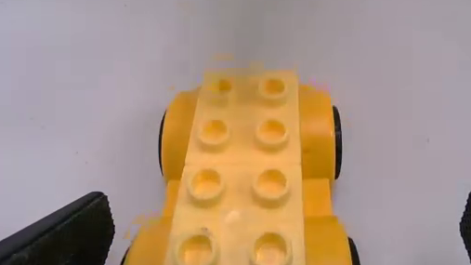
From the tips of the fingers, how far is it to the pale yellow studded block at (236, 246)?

About 1.7 cm from the pale yellow studded block at (236, 246).

